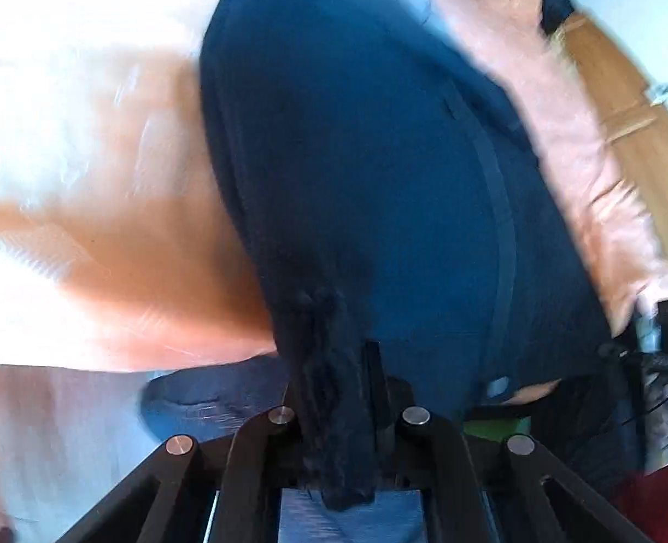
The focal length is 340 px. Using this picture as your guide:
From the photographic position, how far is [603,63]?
39.02 inches

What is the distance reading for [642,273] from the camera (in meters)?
0.607

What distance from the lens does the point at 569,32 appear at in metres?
1.108

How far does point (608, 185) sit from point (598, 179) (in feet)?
0.228

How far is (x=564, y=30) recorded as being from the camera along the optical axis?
1126 mm

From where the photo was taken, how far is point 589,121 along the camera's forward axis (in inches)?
32.00

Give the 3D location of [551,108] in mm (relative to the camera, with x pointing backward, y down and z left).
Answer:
(-717, -457, -603)

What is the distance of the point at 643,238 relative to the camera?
680 millimetres

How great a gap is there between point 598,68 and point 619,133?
1.265ft

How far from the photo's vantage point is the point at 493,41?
72.0 centimetres

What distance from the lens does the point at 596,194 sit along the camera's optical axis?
0.666 m

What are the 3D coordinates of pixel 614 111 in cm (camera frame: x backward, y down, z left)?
(-97.9, -71.4, -124.2)

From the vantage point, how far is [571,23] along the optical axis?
1092mm

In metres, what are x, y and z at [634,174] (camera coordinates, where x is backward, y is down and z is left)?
(-0.927, -0.397, -1.234)
